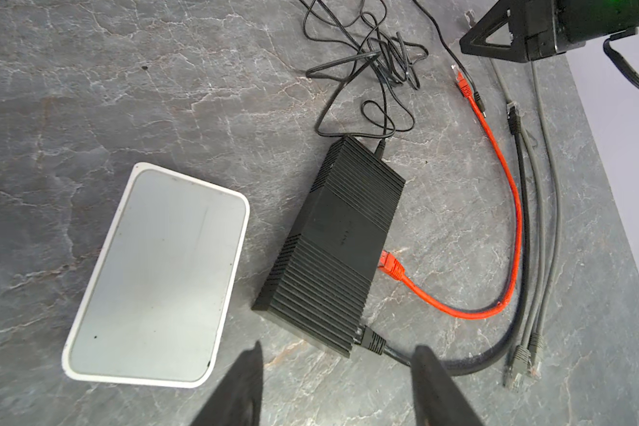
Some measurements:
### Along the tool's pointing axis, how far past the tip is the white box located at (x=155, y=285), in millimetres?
about 75 mm

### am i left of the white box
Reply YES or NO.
NO

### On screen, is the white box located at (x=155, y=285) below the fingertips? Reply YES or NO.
NO

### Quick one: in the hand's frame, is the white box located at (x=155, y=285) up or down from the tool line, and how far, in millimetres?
down 38 mm

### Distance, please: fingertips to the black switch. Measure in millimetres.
about 138 mm

